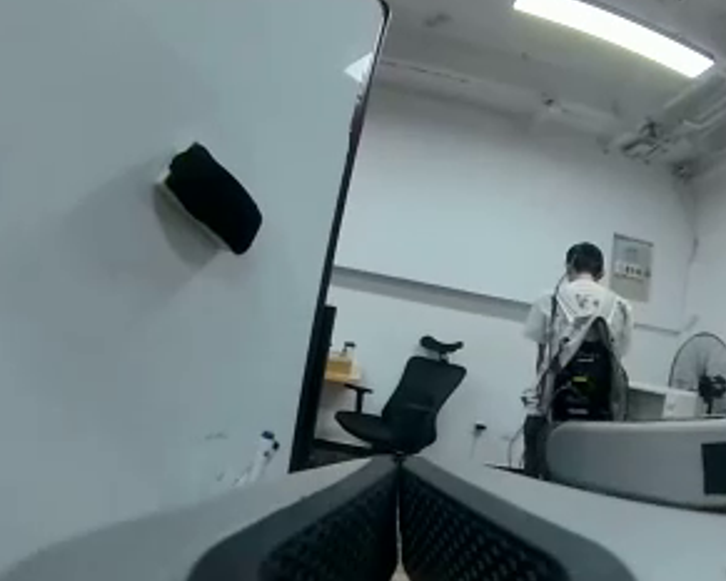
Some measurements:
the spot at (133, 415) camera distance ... 0.33 m
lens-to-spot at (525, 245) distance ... 2.97 m
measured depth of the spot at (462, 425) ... 2.95 m
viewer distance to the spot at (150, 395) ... 0.35 m
